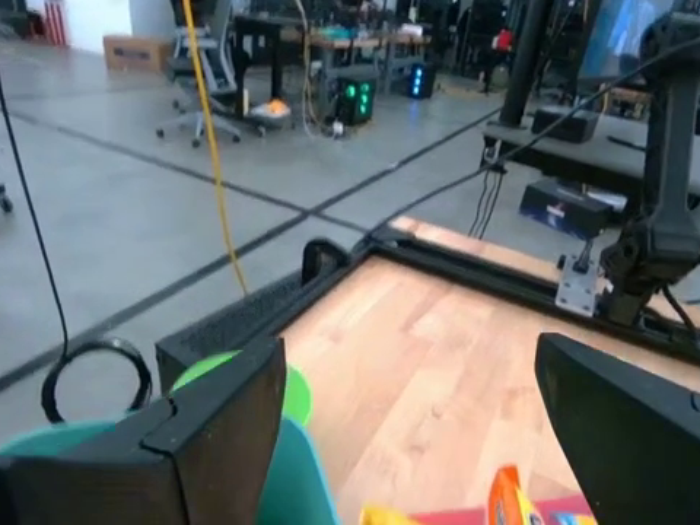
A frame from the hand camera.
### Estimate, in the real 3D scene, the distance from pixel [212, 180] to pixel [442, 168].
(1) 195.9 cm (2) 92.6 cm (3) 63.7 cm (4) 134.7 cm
(1) 195.9 cm

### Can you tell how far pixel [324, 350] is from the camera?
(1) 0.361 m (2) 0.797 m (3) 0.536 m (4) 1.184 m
(3) 0.536 m

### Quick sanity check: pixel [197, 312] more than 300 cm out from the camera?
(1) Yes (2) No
(2) No

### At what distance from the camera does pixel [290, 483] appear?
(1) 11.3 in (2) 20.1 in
(1) 11.3 in

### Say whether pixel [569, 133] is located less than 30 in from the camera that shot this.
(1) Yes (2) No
(2) No

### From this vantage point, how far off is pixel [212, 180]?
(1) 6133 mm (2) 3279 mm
(2) 3279 mm

